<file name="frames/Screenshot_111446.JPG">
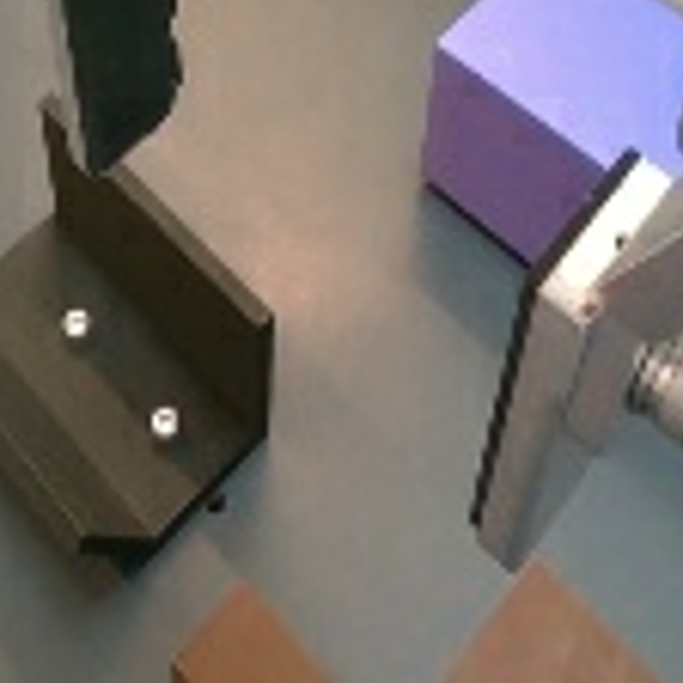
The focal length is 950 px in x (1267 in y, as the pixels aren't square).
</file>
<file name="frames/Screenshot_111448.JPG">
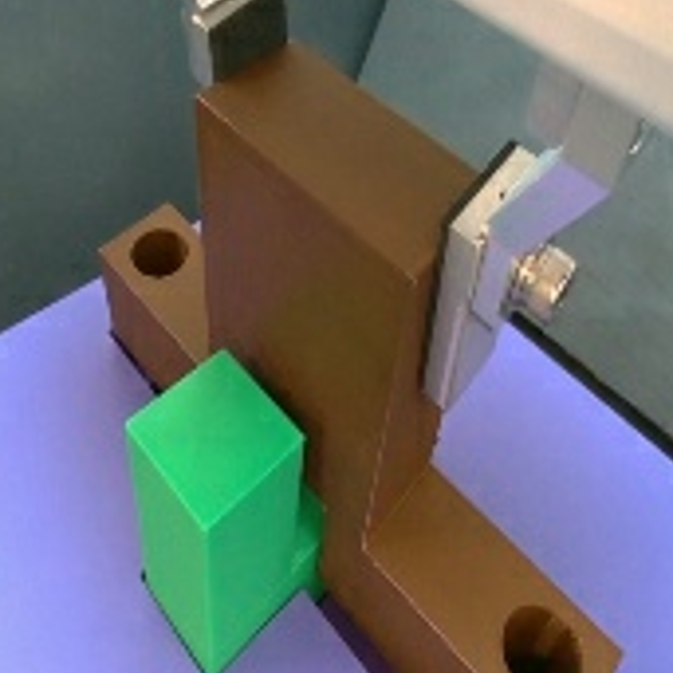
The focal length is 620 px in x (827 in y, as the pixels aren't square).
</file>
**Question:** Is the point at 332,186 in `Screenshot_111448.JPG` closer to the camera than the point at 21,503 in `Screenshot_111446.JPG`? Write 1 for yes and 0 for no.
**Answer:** 1

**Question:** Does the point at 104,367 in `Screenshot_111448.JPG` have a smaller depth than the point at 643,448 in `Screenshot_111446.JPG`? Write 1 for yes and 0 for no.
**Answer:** 1

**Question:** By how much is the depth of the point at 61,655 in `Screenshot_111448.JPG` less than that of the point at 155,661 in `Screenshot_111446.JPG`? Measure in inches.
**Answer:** 5.7 inches

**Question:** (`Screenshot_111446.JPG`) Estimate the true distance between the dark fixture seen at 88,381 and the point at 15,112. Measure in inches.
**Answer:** about 5.2 inches

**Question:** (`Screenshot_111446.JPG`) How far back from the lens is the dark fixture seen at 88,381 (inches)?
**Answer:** about 13.8 inches

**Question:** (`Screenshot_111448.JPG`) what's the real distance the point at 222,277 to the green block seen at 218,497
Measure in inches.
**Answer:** about 1.7 inches

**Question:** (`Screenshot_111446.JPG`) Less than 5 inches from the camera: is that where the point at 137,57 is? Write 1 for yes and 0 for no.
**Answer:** 0

